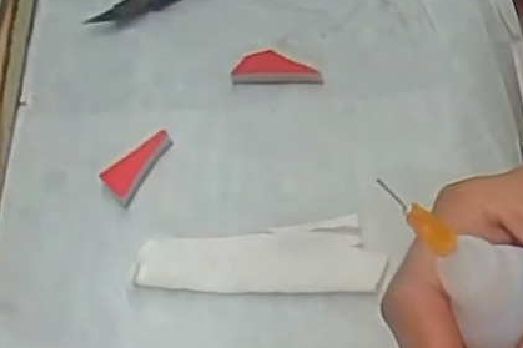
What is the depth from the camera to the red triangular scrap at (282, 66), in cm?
34.6
